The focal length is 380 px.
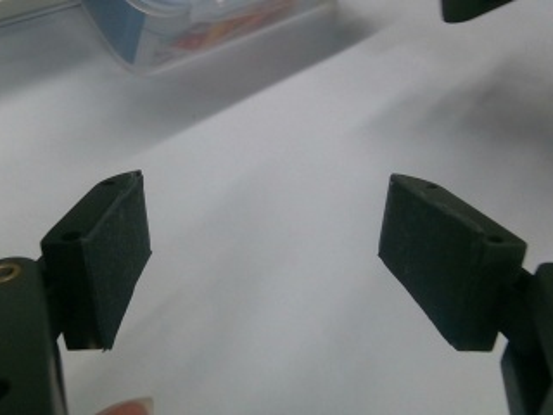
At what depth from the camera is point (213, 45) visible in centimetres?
22.8

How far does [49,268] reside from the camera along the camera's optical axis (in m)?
0.07

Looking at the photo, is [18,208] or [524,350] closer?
[524,350]

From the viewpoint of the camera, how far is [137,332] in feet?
0.45

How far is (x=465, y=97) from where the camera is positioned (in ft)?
0.94

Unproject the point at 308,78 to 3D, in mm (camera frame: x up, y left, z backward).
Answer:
(82, -20, -241)

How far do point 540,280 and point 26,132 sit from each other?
0.19 m

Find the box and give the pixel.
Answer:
[203,26]

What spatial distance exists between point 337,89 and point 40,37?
6.92 inches

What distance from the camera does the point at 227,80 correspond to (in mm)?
217

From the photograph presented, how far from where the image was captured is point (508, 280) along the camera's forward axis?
79mm

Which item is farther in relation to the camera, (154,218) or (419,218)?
(154,218)

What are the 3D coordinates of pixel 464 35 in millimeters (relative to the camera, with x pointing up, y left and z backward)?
(146, -158, -333)

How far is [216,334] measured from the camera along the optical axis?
0.15 meters

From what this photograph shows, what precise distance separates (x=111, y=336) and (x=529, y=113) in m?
0.34

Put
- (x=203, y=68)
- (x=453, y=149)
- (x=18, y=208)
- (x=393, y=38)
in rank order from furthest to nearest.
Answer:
(x=393, y=38) > (x=453, y=149) > (x=203, y=68) > (x=18, y=208)

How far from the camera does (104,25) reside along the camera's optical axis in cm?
20.0

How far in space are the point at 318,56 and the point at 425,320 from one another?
176 millimetres
